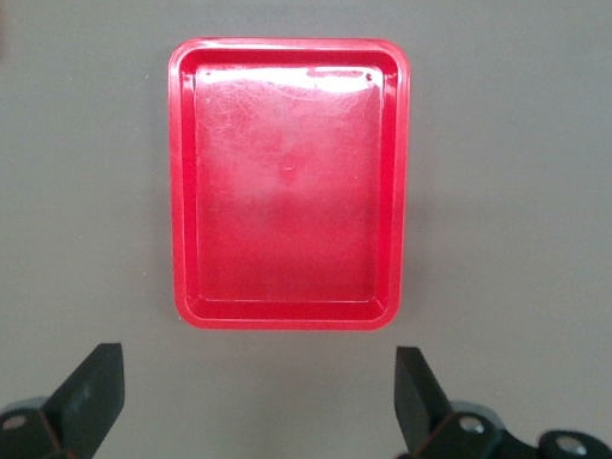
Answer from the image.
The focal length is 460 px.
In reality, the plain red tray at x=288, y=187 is 0.264 m wide.
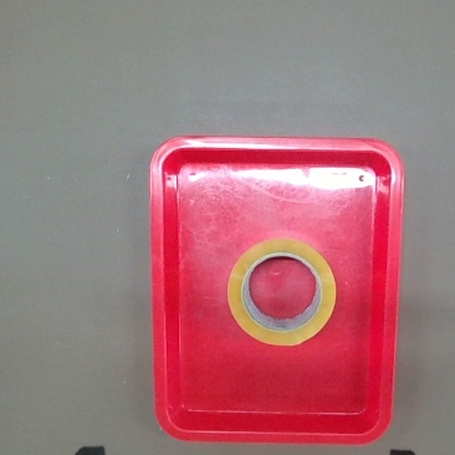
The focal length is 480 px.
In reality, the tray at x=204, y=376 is 0.265 m wide.
